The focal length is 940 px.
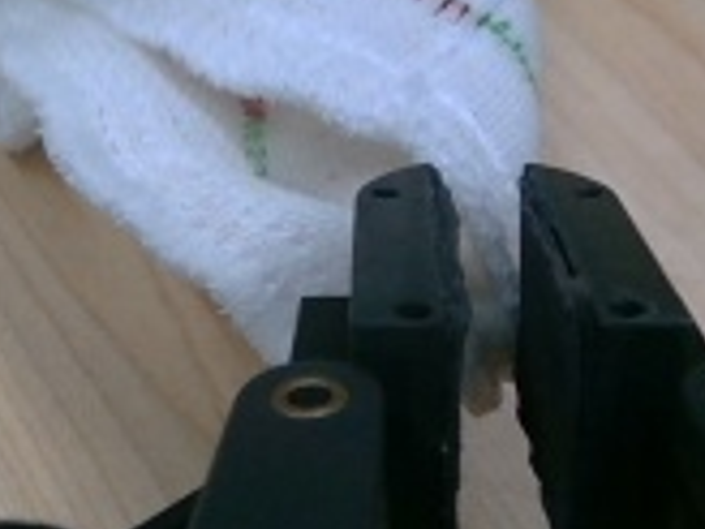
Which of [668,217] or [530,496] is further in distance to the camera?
[668,217]

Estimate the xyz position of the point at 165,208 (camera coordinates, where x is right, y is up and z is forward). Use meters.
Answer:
(-0.018, 0.006, 0.093)

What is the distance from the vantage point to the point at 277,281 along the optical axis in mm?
91

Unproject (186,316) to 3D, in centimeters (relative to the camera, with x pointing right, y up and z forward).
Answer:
(-2.4, -0.7, 14.2)

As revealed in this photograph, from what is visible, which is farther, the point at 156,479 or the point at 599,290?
the point at 156,479

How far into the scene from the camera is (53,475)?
0.434 ft

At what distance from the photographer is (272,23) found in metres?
0.098

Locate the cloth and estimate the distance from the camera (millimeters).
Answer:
(242, 49), 97 millimeters

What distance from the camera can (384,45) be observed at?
9.6 cm

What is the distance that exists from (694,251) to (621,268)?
0.082 m

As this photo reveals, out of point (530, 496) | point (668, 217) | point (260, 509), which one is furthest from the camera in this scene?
point (668, 217)

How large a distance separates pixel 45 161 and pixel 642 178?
3.89 inches

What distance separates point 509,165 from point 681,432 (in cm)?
3.5

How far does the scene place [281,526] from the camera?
0.057 metres

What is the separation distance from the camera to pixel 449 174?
0.092 metres

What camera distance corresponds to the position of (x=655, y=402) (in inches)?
2.80

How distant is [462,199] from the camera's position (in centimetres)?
9.2

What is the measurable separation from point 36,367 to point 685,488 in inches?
3.86
